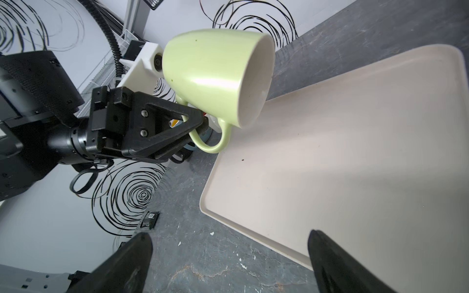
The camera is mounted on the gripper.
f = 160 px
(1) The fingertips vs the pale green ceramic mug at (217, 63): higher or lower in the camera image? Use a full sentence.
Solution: The fingertips are lower in the camera image.
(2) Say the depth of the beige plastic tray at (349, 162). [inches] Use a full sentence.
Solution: From the lens, the beige plastic tray is about 8.2 inches away.
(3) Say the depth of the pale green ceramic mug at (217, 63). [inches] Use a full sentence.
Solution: From the lens, the pale green ceramic mug is about 5.4 inches away.
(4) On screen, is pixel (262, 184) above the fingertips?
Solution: Yes.
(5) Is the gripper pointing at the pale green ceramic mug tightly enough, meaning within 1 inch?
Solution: No.
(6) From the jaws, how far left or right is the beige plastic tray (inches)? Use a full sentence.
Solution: To line the gripper up with the beige plastic tray, it needs to move 5.9 inches to the right.
